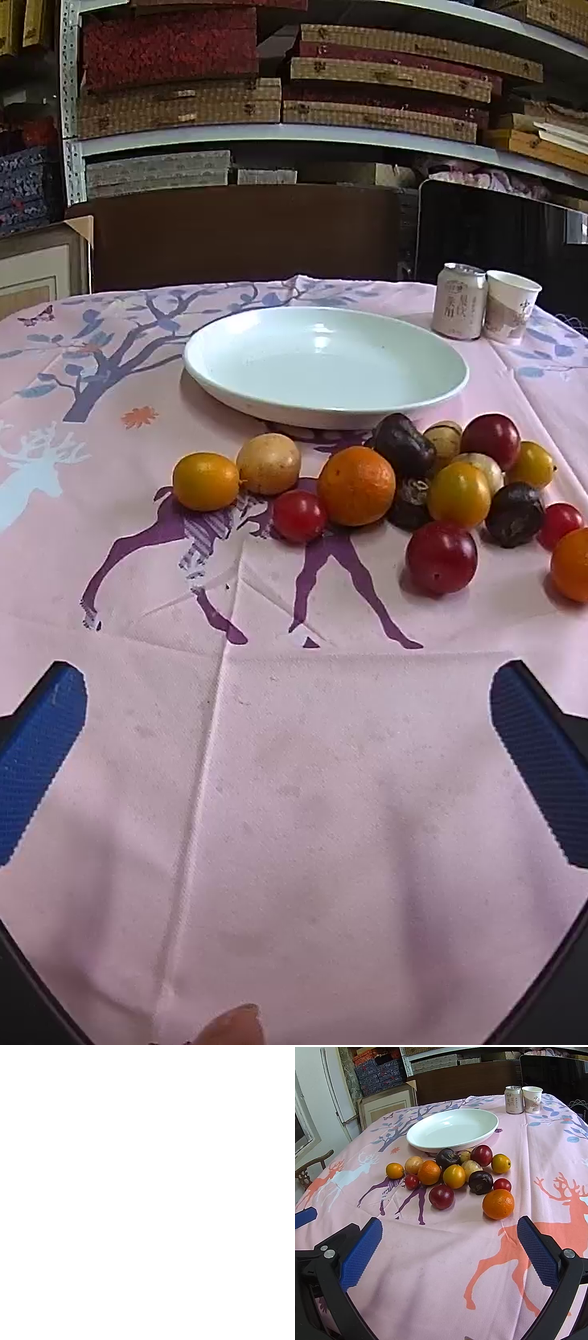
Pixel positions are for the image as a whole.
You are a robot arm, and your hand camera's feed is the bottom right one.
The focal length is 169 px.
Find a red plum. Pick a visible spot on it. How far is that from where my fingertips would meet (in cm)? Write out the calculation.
Where the fingertips would meet: pixel (451, 1217), depth ≈ 12.9 cm
Red plum: pixel (441, 1196), depth ≈ 25.6 cm
Forward = object depth − fingertip depth = 25.6 − 12.9 = 12.7 cm
Right of the fingertips ≈ -1.5 cm
Down from the fingertips ≈ 0.2 cm
Total distance = √(forward² + right² + down²) = √(12.7² + (-1.5)² + 0.2²) = 12.8 cm
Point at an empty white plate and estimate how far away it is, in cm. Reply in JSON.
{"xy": [452, 1129], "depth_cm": 49.1}
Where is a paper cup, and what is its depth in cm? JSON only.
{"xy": [532, 1099], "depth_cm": 46.7}
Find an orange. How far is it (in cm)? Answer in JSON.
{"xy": [498, 1204], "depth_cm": 21.9}
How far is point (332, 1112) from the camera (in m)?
1.197
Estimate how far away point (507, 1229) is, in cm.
21.5
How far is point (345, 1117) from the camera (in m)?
1.352
